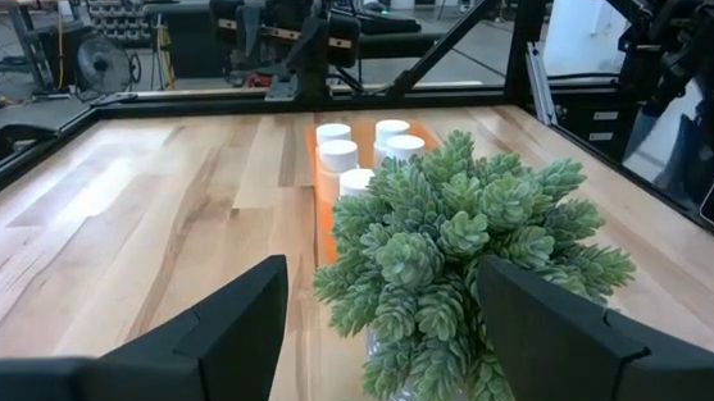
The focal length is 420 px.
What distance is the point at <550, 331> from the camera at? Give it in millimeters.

Its depth is about 75 millimeters.

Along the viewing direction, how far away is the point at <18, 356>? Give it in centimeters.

23.6 centimeters or so.

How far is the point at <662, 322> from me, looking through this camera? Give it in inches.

Estimated at 10.7 inches.

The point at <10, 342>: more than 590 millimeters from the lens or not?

no

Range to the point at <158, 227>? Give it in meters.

About 0.330 meters from the camera.

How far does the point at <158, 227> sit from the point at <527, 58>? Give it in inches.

roughly 24.6 inches

